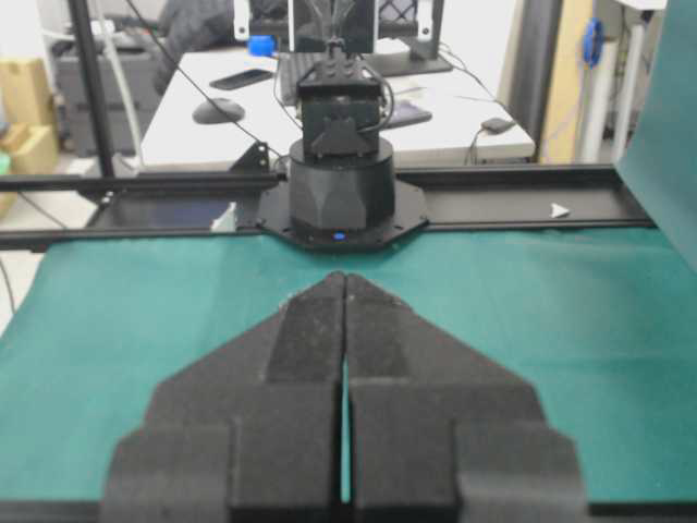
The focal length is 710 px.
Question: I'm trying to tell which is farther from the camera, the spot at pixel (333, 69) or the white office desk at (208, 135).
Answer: The white office desk at (208, 135).

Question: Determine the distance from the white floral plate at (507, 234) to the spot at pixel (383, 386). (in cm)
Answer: Can't see any white floral plate.

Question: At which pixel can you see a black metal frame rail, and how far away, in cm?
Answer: (523, 208), 89.5 cm

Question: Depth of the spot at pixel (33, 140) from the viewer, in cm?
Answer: 327.5 cm.

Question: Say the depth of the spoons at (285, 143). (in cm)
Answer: No spoons in view.

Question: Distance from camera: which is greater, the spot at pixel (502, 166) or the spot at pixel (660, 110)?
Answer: The spot at pixel (502, 166).

